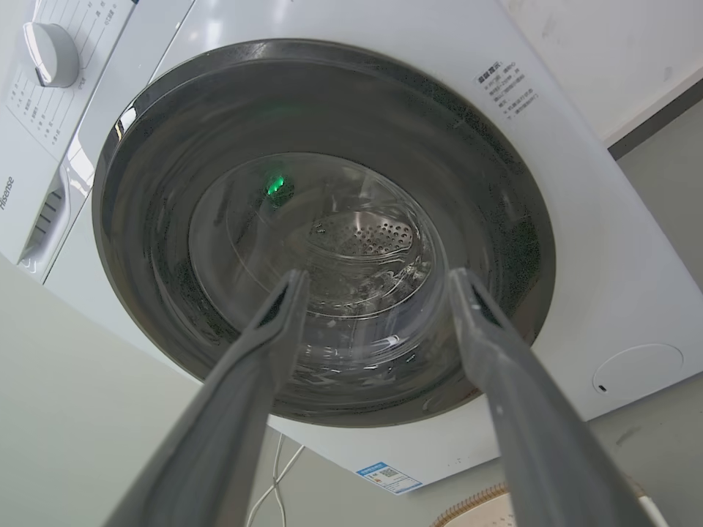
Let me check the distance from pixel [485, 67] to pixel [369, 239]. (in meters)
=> Straight line: 0.232 m.
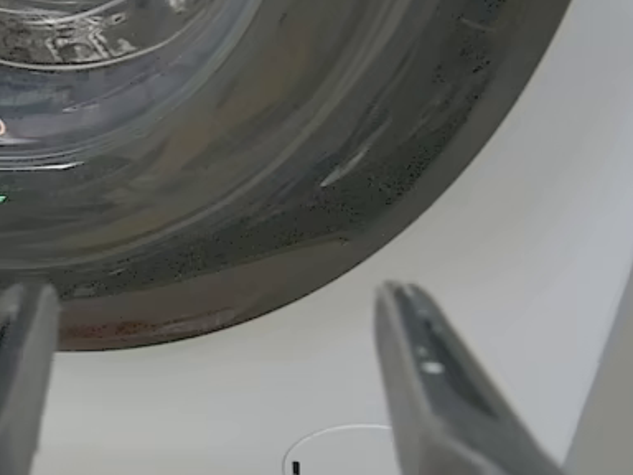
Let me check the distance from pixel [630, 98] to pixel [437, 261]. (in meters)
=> Straight line: 0.115 m.
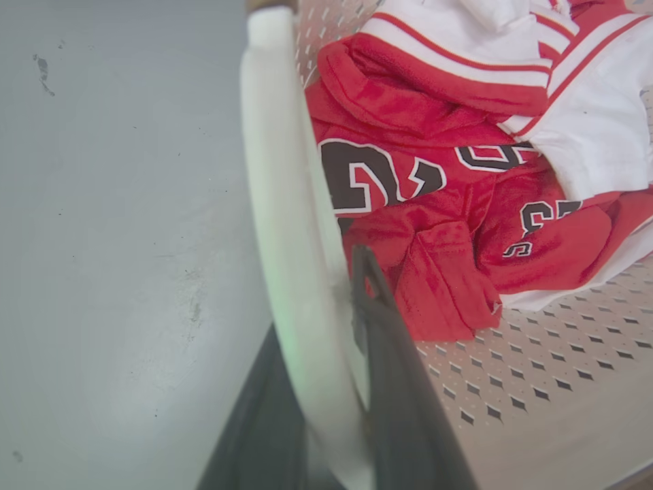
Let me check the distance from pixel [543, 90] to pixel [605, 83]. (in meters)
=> Straight line: 0.054 m.
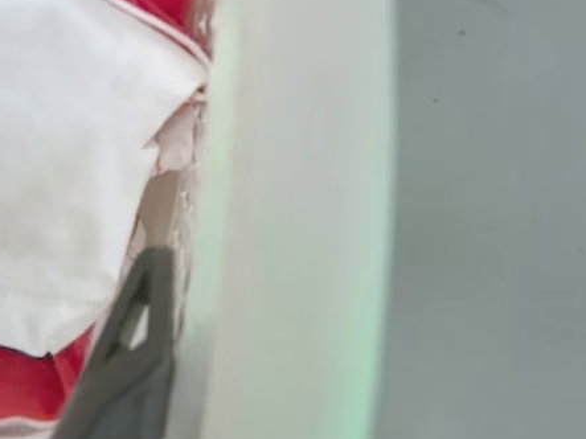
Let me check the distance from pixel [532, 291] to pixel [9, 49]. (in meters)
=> Straight line: 0.186 m.
